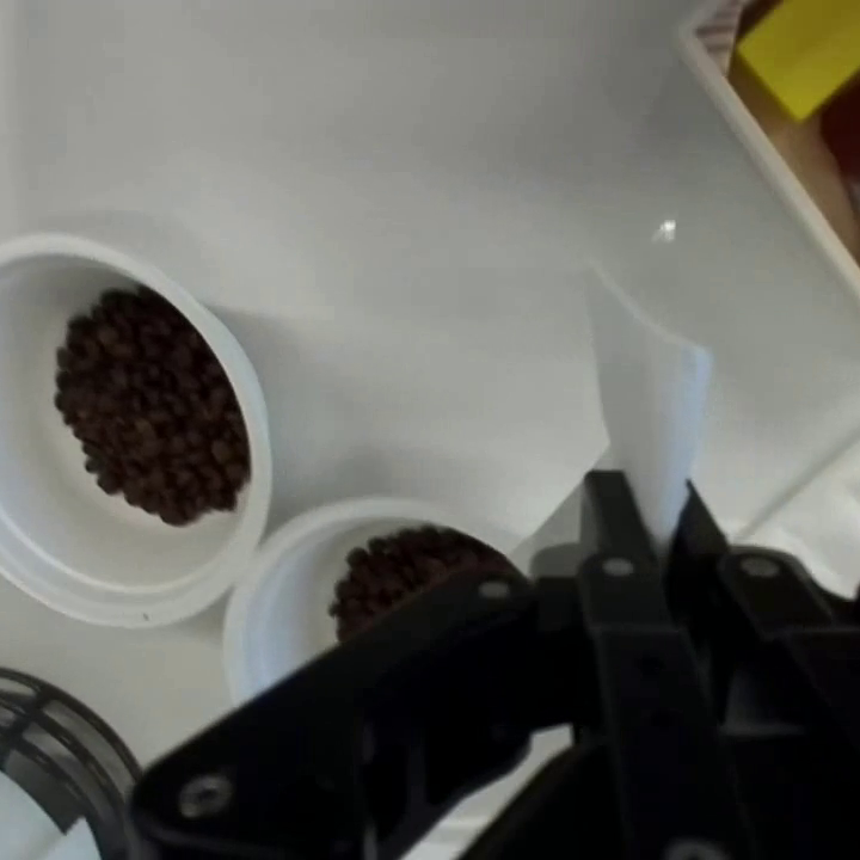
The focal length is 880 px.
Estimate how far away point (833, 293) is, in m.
0.302
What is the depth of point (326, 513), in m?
0.318
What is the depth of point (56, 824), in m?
0.421
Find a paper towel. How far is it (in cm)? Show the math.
Pixel: (651, 362)
Edge pixels: (602, 415), (705, 400)
Apparent span = sqrt((705 - 602)**2 + (415 - 400)**2) = 104 px
True span ~ 1.9 cm
Depth = focal length * true span / apparent span = 880 * 1.9 / 104 = 16.1 cm
